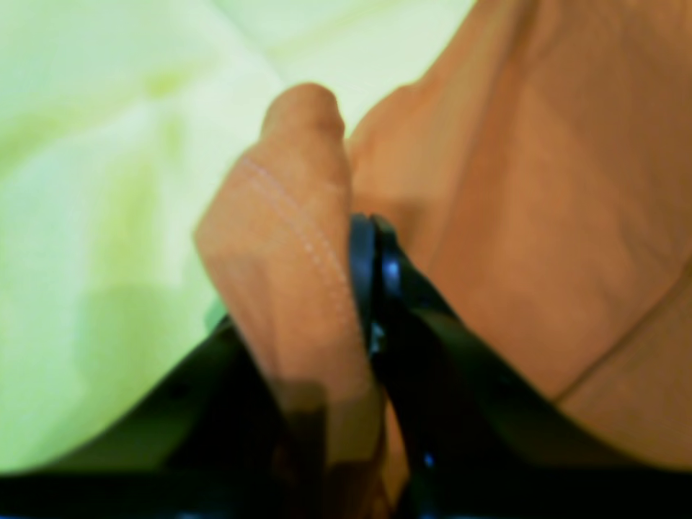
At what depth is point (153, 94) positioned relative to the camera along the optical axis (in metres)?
0.17

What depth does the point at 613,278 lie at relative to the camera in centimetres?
20.1

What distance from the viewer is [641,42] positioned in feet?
0.87

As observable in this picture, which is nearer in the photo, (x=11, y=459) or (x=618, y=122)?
(x=11, y=459)

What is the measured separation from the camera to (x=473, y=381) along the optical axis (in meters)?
0.07

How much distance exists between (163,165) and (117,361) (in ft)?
0.26

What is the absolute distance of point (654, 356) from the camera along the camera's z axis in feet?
0.65

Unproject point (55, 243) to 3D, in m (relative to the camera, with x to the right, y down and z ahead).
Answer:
(-0.107, -0.006, 0.143)

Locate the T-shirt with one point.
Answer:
[559, 217]

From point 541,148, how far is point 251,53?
6.42 inches

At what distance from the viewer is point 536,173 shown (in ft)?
0.70

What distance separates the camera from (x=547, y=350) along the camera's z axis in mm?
181

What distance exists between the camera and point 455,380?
0.07m

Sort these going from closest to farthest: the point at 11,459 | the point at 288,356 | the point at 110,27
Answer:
the point at 288,356
the point at 11,459
the point at 110,27

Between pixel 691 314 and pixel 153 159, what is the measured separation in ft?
0.92

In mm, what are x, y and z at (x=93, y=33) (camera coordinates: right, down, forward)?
(-108, -97, 167)

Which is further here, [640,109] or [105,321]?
[640,109]

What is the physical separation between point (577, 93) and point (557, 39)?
0.126 ft
